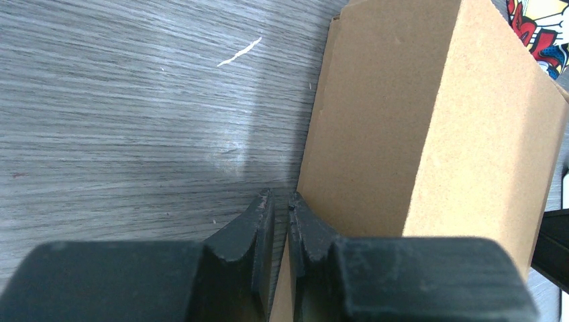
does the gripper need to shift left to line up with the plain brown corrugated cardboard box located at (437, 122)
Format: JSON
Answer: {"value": false}
